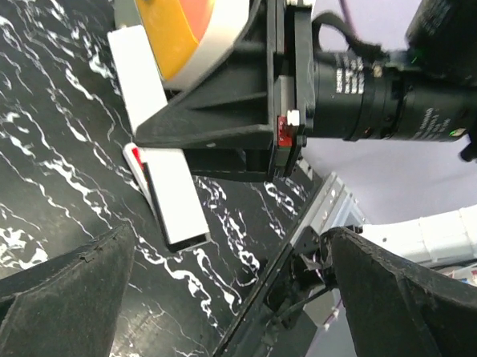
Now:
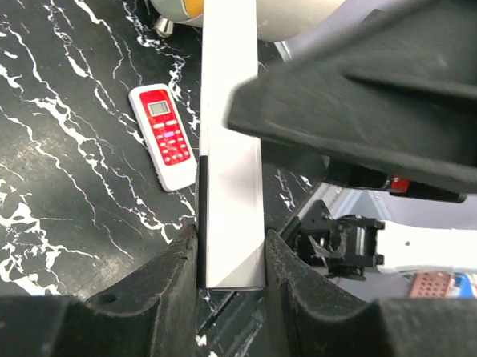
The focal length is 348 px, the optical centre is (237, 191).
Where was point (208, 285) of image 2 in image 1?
moved
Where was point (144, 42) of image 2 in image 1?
hidden
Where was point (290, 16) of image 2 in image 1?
hidden
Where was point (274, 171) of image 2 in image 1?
[261, 204]
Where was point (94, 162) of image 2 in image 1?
[98, 210]
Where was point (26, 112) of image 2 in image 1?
[38, 173]
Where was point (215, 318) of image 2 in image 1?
[225, 344]
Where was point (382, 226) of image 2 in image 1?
[360, 230]
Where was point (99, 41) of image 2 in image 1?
[93, 112]
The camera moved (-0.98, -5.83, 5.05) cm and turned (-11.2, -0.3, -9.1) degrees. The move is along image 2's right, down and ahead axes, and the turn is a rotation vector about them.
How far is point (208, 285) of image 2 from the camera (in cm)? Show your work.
In image 1: it moved, so can't triangulate
Depth by eye ≈ 11.9 cm
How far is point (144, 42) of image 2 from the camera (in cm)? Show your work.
In image 1: hidden, so can't triangulate
Depth by eye ≈ 45.1 cm
